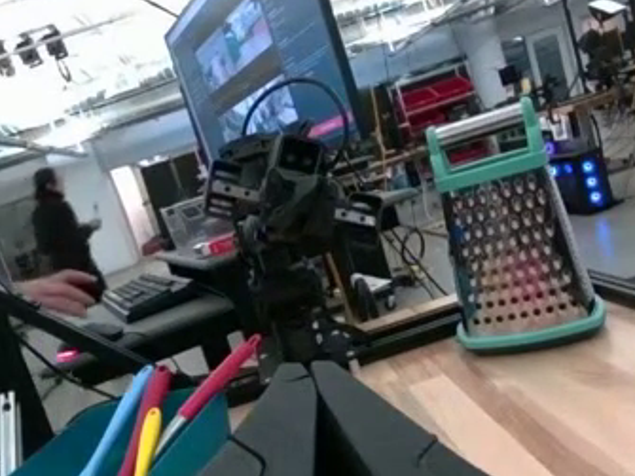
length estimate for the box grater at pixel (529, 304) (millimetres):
250
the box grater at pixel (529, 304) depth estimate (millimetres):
649
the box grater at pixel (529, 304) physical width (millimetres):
120
